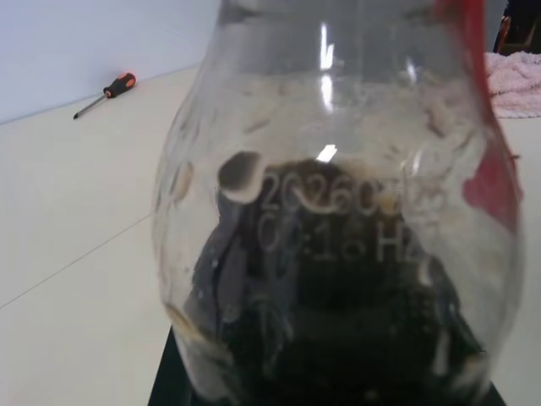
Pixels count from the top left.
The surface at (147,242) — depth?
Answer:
9.2 inches
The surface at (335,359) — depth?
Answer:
2.9 inches
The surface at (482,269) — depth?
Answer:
6.1 inches
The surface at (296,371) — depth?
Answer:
2.7 inches
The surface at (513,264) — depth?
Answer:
6.2 inches
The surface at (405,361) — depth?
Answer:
3.0 inches
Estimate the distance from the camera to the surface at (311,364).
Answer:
2.8 inches
